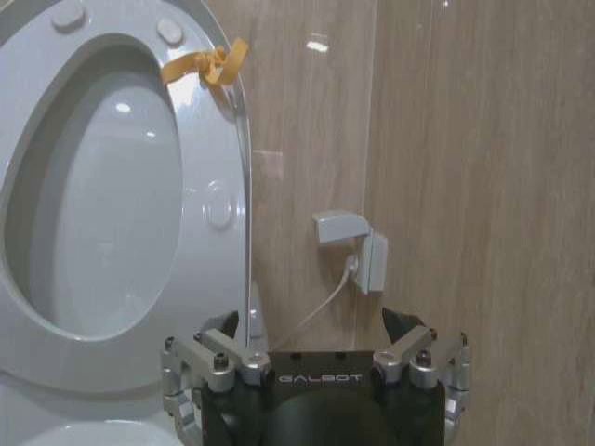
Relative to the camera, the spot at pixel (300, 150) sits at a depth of 72.2 centimetres.
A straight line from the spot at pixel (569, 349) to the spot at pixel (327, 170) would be 51.0 centimetres long.
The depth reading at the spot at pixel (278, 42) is 71.4 centimetres.
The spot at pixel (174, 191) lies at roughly 42.9 centimetres from the camera.
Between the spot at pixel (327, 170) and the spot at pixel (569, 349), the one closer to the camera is the spot at pixel (569, 349).
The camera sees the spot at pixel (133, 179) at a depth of 42.5 centimetres.
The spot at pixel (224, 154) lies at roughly 38.8 centimetres from the camera.
